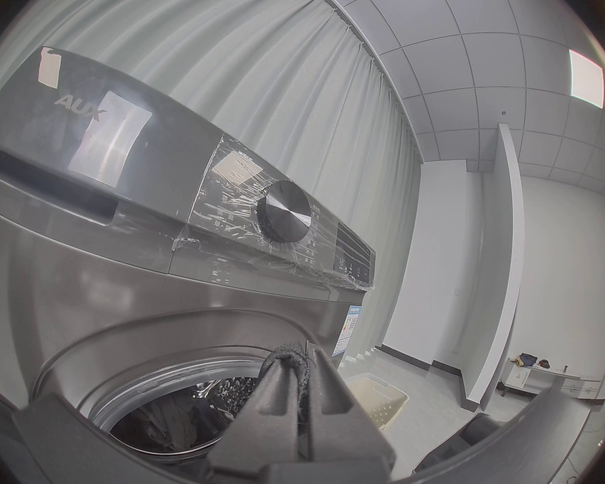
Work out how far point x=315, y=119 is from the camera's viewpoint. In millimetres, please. 890 mm.
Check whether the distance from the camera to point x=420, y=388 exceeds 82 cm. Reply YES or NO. YES.
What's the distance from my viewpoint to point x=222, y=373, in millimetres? 155 mm.
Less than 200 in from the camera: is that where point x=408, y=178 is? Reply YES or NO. YES.
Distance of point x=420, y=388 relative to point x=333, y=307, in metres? 1.928 m.
